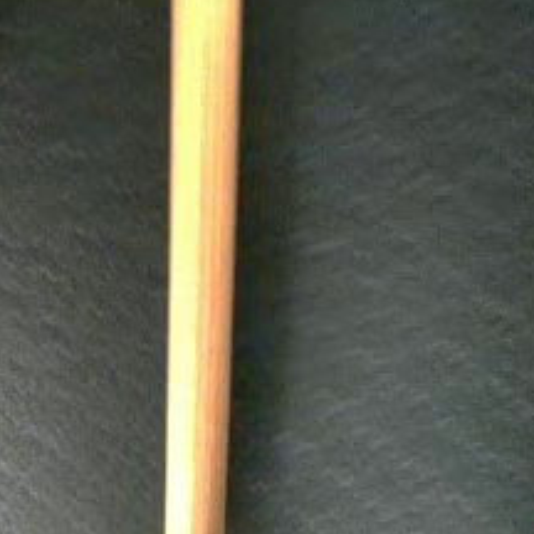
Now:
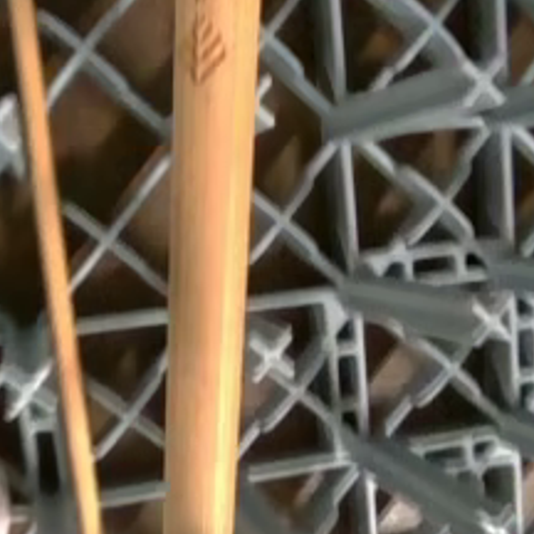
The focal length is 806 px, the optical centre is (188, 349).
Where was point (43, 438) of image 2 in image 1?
out of view
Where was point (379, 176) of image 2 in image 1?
out of view
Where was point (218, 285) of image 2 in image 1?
moved
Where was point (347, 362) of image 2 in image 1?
out of view
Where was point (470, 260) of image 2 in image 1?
out of view
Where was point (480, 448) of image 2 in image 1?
out of view
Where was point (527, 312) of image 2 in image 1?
out of view
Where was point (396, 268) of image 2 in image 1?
out of view
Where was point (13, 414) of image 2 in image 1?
out of view
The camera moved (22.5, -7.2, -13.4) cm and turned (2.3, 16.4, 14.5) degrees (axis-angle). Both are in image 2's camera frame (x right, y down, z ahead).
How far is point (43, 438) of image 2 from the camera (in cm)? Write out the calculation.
Match in image 1: out of view, so can't triangulate
Depth by eye ~ 25.0 cm
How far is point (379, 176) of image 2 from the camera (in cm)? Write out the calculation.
Match in image 1: out of view, so can't triangulate
Depth by eye ~ 26.6 cm
